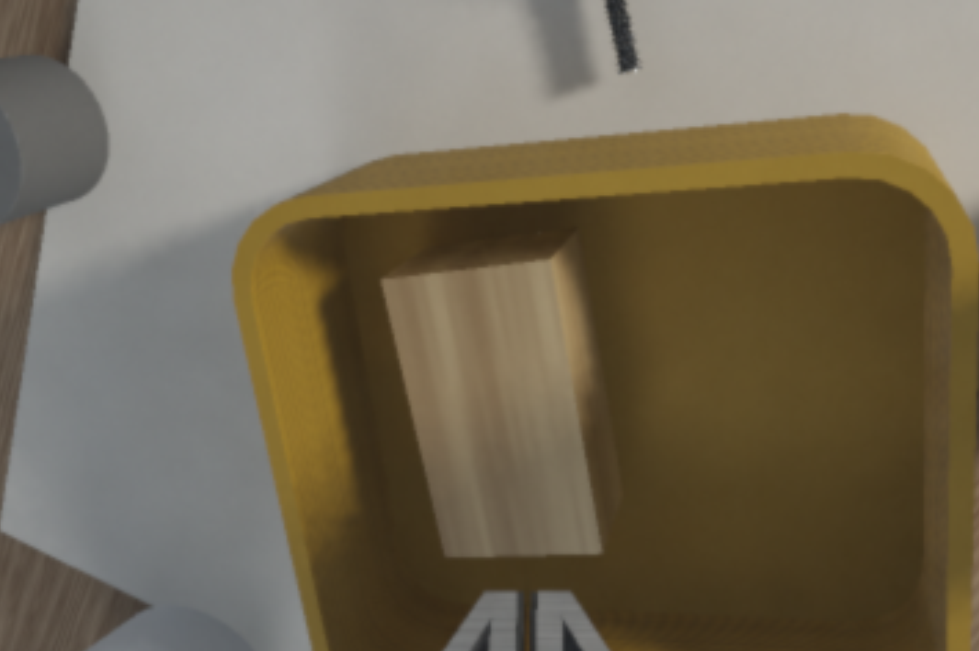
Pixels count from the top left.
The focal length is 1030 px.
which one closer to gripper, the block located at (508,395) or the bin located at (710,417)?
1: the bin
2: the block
2
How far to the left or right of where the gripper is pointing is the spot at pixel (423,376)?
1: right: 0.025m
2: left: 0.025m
2
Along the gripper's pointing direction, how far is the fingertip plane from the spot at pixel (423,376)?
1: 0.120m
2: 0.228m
1
